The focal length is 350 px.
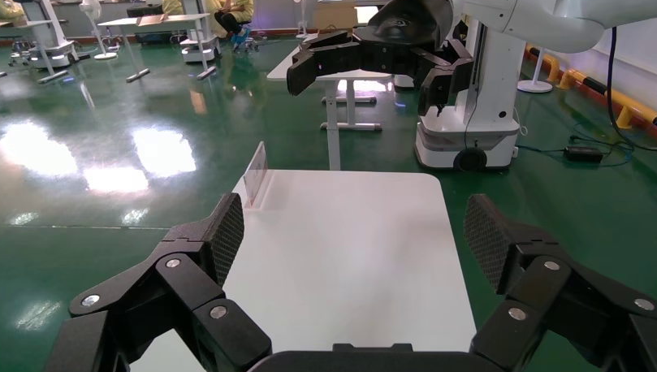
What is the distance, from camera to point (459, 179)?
2322 millimetres

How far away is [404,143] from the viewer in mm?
2909

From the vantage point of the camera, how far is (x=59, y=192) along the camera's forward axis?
242.4 centimetres

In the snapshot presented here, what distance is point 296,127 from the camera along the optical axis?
3321mm

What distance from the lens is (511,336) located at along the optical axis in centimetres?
7.7

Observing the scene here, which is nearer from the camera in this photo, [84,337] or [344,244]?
[84,337]

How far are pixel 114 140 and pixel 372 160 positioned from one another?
225.0 centimetres

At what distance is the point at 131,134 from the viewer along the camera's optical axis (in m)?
3.173

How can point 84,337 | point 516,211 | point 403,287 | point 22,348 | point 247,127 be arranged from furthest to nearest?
1. point 247,127
2. point 516,211
3. point 22,348
4. point 403,287
5. point 84,337

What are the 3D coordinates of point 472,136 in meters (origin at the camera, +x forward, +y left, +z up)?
(2.239, -0.919, 0.319)

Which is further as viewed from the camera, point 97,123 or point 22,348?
point 97,123

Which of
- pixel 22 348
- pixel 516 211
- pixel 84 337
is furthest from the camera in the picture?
pixel 516 211

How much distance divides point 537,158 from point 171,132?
119.55 inches

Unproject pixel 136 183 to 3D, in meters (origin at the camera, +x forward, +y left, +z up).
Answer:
(2.530, 1.371, 0.020)

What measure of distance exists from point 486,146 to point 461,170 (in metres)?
0.225

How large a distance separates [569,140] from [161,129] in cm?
354.0

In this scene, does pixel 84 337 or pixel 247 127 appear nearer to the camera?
pixel 84 337

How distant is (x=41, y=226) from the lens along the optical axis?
213.5 centimetres

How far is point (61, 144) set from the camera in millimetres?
3013

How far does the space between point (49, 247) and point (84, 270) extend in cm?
33.2

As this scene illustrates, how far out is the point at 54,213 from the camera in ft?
7.326

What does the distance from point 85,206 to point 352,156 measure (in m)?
1.836

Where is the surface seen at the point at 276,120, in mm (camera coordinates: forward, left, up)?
(3438, 501, 633)
